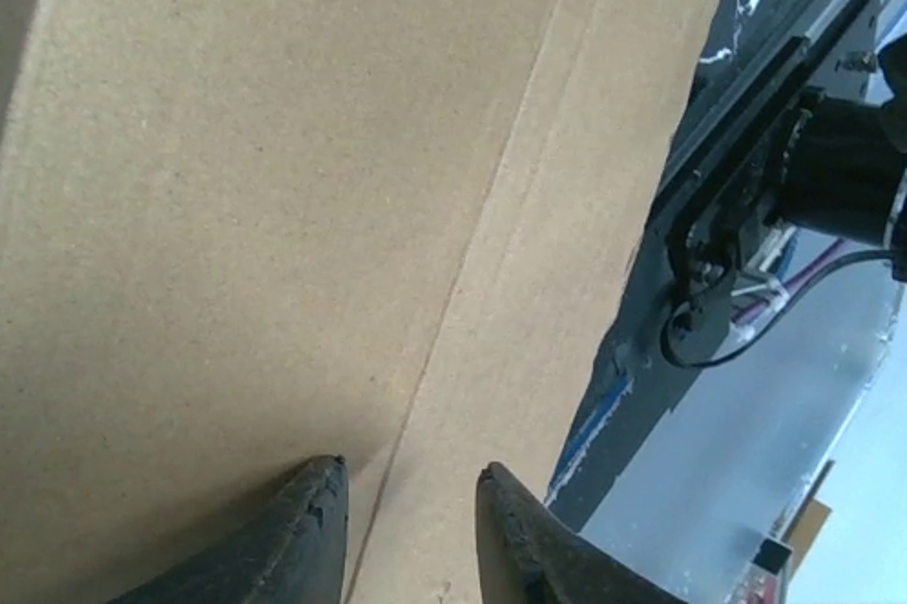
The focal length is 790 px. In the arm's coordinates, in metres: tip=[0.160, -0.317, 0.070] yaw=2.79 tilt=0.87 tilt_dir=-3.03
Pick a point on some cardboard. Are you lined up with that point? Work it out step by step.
Cardboard: at (252, 166)
Where the gripper would land if lowered straight down: (383, 460)
Error right in the picture ≈ -0.023 m
Error up in the picture ≈ 0.061 m
Picture right, in the arm's axes = (cos(yaw), sin(yaw)) = (cos(2.79), sin(2.79)) = (-0.939, 0.344)
Picture up, in the arm's axes = (-sin(yaw), cos(yaw)) = (-0.344, -0.939)
Move = error right × picture right + error up × picture up = -0.023 × (-0.939, 0.344) + 0.061 × (-0.344, -0.939) = (0.001, -0.065) m
Target = tip + move = (0.160, -0.317) + (0.001, -0.065) = (0.161, -0.382) m
Length of the move = √(0.001² + (-0.065)²) = 0.065 m
Lined up (within 0.02 m)? 0.065 ≥ 0.02, so no
